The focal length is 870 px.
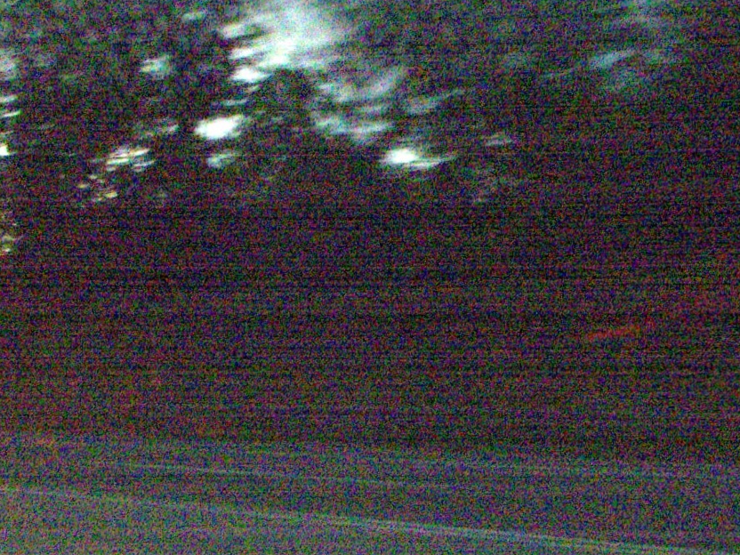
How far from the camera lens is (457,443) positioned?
18939mm

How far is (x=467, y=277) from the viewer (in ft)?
110

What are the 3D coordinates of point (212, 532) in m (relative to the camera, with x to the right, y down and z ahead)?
(-1.53, 2.38, 8.21)

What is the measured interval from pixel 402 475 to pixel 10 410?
18.7 m

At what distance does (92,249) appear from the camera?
129 ft

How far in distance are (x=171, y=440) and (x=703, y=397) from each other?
1256 centimetres

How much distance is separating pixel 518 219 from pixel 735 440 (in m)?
17.8

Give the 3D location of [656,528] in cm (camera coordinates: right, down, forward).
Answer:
(289, 246, 900)

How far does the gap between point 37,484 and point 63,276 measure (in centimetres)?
3254

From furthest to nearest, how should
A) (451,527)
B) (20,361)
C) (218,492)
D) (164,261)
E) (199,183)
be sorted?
(164,261) → (199,183) → (20,361) → (218,492) → (451,527)

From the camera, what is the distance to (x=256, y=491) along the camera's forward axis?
1137 cm

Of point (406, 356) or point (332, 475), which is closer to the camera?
point (332, 475)

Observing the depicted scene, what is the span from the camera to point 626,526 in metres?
9.05

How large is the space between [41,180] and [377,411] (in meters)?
22.7

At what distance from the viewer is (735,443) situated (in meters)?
17.6

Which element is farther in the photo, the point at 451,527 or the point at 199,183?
the point at 199,183

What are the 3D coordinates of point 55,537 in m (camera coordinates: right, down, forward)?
(-2.94, 2.33, 7.77)

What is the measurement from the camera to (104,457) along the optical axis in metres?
15.8

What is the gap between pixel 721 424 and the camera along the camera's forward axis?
17.6m

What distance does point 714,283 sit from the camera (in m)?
23.1

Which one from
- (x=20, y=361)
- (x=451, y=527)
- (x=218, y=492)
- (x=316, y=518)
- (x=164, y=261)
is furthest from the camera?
(x=164, y=261)

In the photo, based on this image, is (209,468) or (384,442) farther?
(384,442)

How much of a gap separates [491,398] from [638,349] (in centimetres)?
386
